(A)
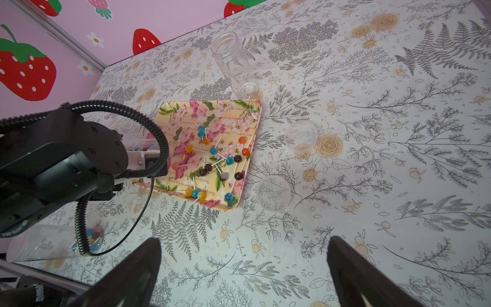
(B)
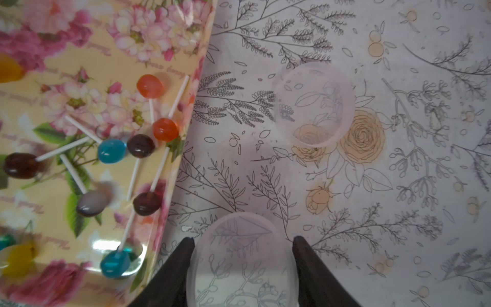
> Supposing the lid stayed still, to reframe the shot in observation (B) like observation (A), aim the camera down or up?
up
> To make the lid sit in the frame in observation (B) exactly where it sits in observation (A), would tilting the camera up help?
yes
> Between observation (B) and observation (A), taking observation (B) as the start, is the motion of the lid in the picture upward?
no
